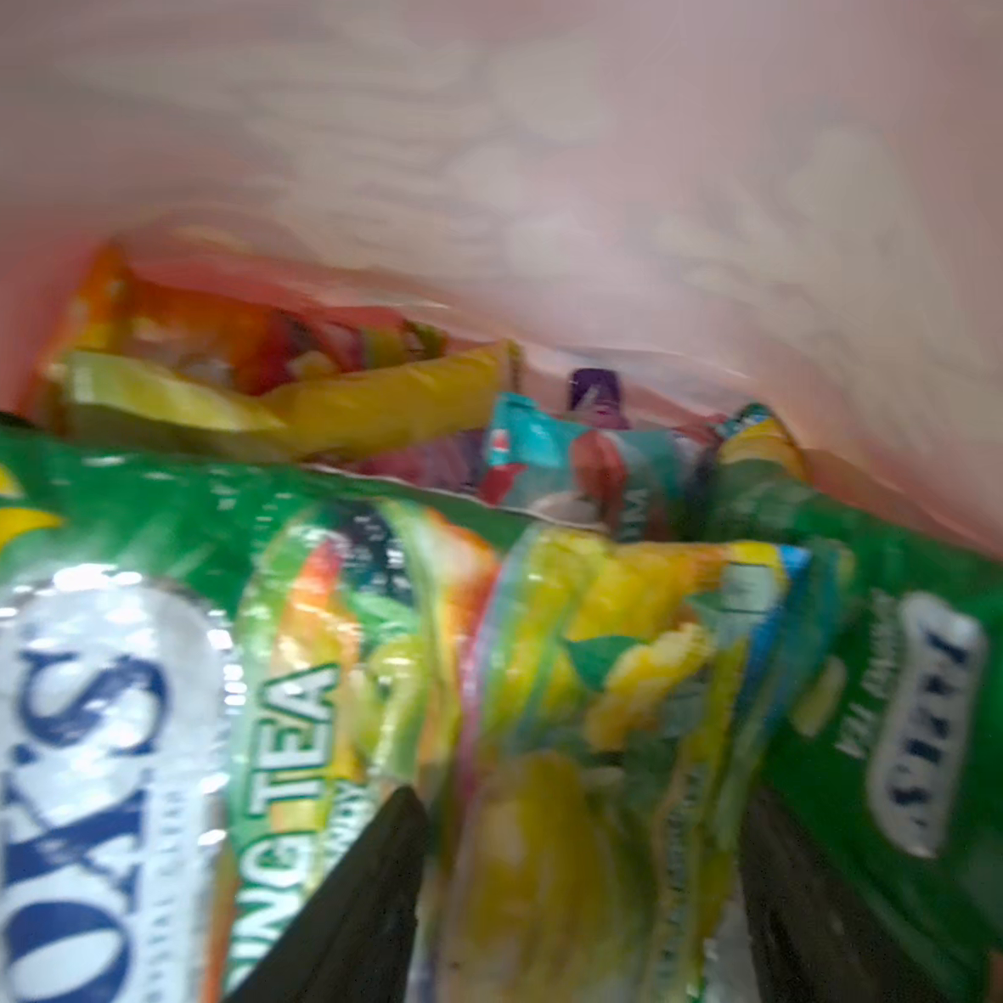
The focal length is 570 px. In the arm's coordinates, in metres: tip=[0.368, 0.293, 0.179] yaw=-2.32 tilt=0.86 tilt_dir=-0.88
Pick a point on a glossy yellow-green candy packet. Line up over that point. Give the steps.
Glossy yellow-green candy packet: at (577, 689)
Where the gripper would land: (571, 808)
Offset right in the image ≈ 0.000 m
Offset up in the image ≈ 0.019 m
Image right, in the arm's axes = (cos(yaw), sin(yaw)) = (cos(-2.32), sin(-2.32)) = (-0.681, -0.732)
Image up, in the arm's axes = (-sin(yaw), cos(yaw)) = (0.732, -0.681)
Move = offset right × image right + offset up × image up = 0.000 × (-0.681, -0.732) + 0.019 × (0.732, -0.681) = (0.014, -0.013) m
New position = tip + move = (0.368, 0.293) + (0.014, -0.013) = (0.382, 0.280) m
Length of the move = √(0.014² + (-0.013)²) = 0.019 m
Lined up already (within 0.02 m)? 0.019 < 0.02, so yes
